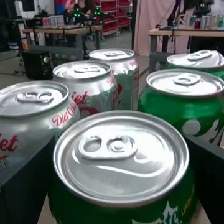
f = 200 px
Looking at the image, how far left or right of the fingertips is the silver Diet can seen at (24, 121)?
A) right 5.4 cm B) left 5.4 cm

B) left 5.4 cm

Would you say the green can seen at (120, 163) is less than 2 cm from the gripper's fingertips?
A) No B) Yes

A) No

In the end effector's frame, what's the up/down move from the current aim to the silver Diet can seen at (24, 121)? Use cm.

Up 1.1 cm.

